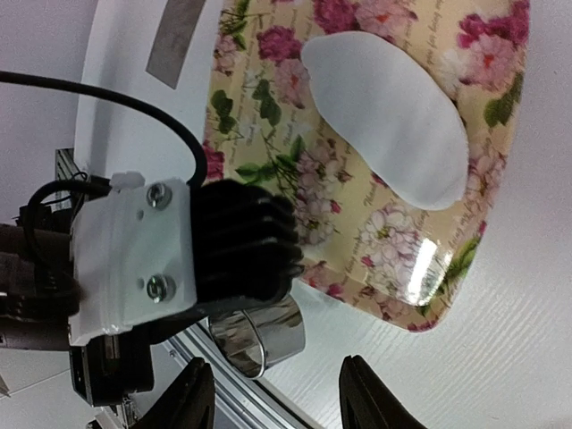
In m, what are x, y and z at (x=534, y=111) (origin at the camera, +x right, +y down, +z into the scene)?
(0.133, -0.054, 0.115)

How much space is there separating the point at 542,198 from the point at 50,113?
27.80 inches

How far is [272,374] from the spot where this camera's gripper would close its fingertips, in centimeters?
21.3

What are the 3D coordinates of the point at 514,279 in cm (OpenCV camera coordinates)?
(13.3, 3.6, 13.8)

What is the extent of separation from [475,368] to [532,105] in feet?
0.537

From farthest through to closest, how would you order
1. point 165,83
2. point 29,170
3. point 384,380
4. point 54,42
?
point 29,170 > point 54,42 > point 165,83 > point 384,380

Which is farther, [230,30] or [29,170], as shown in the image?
[29,170]

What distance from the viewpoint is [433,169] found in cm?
14.9

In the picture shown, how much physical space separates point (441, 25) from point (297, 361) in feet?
0.900

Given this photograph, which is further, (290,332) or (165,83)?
(165,83)

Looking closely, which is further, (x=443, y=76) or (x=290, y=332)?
(x=290, y=332)

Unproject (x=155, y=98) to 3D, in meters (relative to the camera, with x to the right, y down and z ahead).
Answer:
(-0.139, -0.130, 0.308)

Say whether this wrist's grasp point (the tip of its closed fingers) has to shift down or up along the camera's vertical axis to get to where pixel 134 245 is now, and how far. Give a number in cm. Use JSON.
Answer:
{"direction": "up", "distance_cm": 4.0}

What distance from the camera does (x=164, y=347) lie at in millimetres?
374

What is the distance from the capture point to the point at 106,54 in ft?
1.245

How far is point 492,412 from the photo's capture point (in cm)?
15.1

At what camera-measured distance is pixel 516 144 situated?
4.96 inches

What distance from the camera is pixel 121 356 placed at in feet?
0.390

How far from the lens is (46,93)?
1.423ft

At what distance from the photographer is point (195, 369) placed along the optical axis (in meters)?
0.084

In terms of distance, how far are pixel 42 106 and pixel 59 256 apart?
533 mm

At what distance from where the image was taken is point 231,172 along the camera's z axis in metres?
0.252

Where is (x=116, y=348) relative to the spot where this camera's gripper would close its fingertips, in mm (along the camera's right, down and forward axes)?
(-77, 9, 25)

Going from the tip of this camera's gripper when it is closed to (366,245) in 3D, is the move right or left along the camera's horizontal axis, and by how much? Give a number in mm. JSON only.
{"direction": "right", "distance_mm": 53}

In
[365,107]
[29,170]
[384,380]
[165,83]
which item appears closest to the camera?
[365,107]

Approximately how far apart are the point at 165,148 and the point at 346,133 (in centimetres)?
20.9

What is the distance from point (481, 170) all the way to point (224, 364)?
0.300 meters
